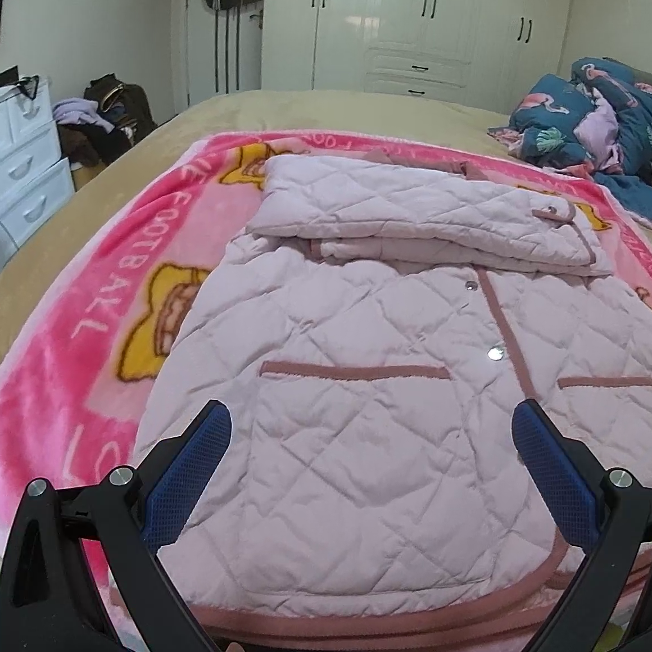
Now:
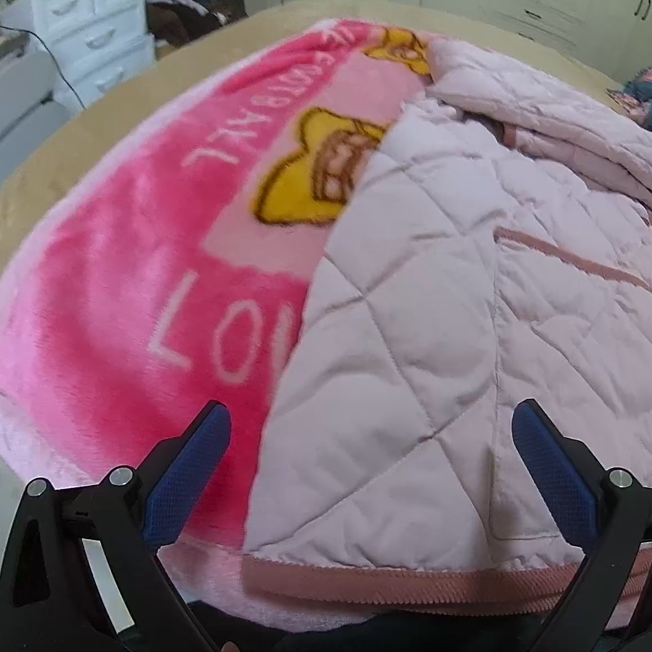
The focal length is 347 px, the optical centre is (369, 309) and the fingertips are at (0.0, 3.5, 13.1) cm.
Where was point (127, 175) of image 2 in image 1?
[38, 348]
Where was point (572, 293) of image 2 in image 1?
[317, 407]
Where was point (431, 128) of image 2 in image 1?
[236, 272]
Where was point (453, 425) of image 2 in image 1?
[211, 517]
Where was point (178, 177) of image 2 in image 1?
[69, 349]
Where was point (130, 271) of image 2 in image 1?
[47, 425]
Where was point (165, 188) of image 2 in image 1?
[61, 360]
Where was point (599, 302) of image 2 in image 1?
[348, 408]
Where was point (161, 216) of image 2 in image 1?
[61, 384]
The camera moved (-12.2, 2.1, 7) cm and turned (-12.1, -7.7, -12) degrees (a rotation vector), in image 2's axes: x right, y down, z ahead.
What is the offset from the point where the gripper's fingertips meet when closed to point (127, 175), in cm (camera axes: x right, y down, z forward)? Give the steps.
Match in image 1: (38, 348)
Lens distortion: too large to triangulate
Depth ≈ 21.1 cm
Right of the camera ≈ -19.2 cm
Down from the camera ≈ -10.6 cm
Offset = (right, down, depth) - fingertips = (-19.2, -10.6, 21.1) - (0.0, 3.5, 13.1) = (-19.2, -14.1, 8.0) cm
Between the fingers? no
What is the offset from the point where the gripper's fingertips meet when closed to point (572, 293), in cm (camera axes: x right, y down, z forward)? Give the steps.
Match in image 1: (317, 407)
Lens distortion: too large to triangulate
Depth ≈ 17.0 cm
Right of the camera ≈ 11.4 cm
Down from the camera ≈ -0.9 cm
Offset = (right, down, depth) - fingertips = (11.4, -0.9, 17.0) - (0.0, 3.5, 13.1) = (11.4, -4.4, 3.9) cm
Between the fingers? no
